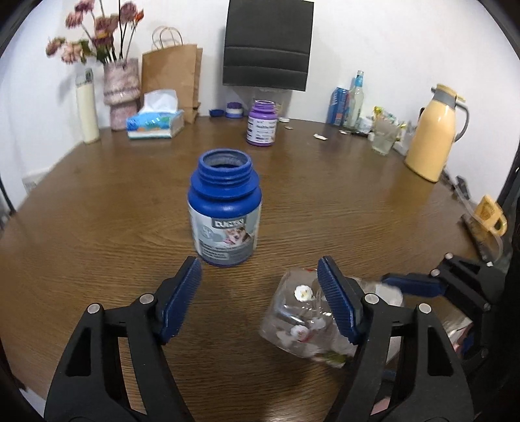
[request] Which of the blue bottle located at column 224, row 194 or the purple bottle located at column 262, row 120 would a ball rolled straight from the camera at constant speed take longer to hit, if aimed at each in turn?
(a) the purple bottle
(b) the blue bottle
[reply] a
[request] Would the lens need a shorter focus distance for the purple bottle located at column 262, row 120 than for the blue bottle located at column 224, row 194?
(a) yes
(b) no
[reply] b
